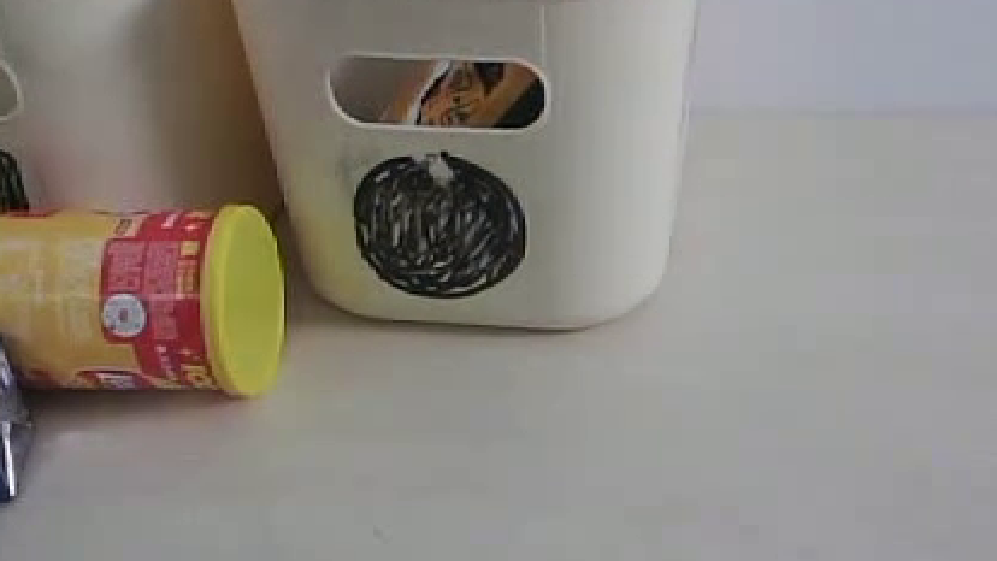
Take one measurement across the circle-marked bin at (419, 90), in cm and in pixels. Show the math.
Actual size: about 16.1 cm
Opposite edges: (258, 90), (687, 90)
Size in the image = 687 - 258 = 429 px
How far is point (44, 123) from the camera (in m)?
0.443
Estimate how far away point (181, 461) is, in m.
0.426
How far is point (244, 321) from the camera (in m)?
0.437
